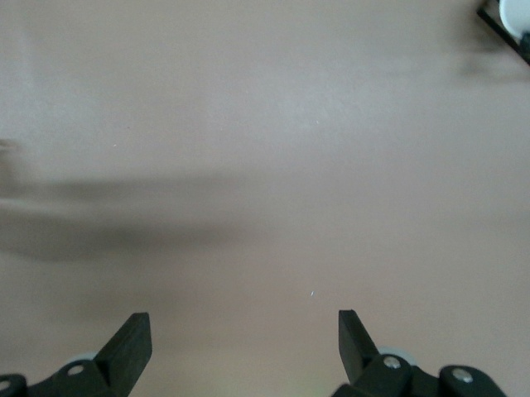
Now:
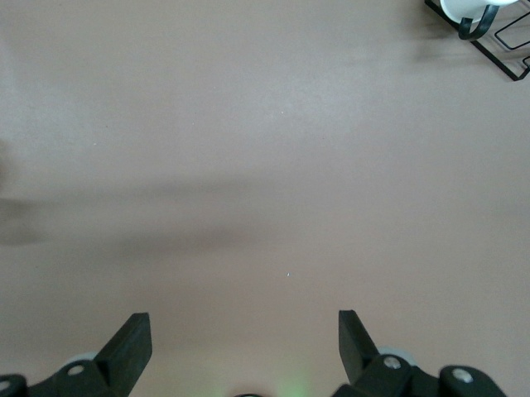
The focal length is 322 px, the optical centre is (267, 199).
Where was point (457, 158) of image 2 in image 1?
[497, 179]
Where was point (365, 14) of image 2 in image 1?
[412, 22]
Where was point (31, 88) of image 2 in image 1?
[50, 82]
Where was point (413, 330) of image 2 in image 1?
[438, 355]
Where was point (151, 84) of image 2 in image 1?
[180, 85]
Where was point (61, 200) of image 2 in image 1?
[75, 204]
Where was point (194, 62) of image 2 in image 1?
[227, 63]
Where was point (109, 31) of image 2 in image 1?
[138, 25]
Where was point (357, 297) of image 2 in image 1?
[382, 319]
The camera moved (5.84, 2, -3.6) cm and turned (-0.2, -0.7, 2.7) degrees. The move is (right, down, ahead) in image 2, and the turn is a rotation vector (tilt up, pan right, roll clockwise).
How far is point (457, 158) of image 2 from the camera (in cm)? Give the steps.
In image 1: (497, 179)
Lens distortion: small
With the camera's turn undone = (497, 179) rotated by (0.2, 0.7, -2.7) degrees = (502, 167)
Disparity in x = 502 − 457 = 45 px
Pixels from centre = 502 − 267 = 235 px
Depth = (focal length × move right − pixels from centre × move ahead) ÷ disparity = (322 × 5.84 − 235 × (-3.6)) ÷ 45 = (1880.48 − (-846)) ÷ 45 = 2726.48 ÷ 45 = 60.6 cm
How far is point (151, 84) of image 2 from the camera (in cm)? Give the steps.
In image 1: (180, 85)
Lens distortion: small
With the camera's turn undone = (180, 85) rotated by (0.2, 0.7, -2.7) degrees = (179, 88)
Disparity in x = 179 − 151 = 28 px
Pixels from centre = 179 − 267 = -88 px
Depth = (focal length × move right − pixels from centre × move ahead) ÷ disparity = (322 × 5.84 − (-88) × (-3.6)) ÷ 28 = (1880.48 − 316.8) ÷ 28 = 1563.68 ÷ 28 = 55.8 cm
